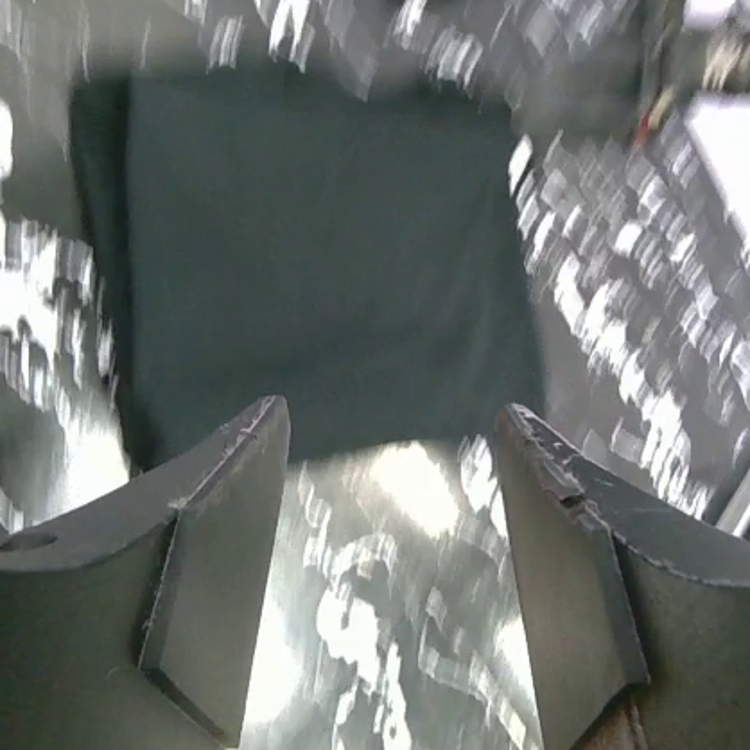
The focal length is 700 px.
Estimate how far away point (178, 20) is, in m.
0.387
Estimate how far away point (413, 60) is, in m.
0.480
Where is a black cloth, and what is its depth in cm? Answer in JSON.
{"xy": [307, 243], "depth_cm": 41.3}
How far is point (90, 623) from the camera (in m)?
0.062
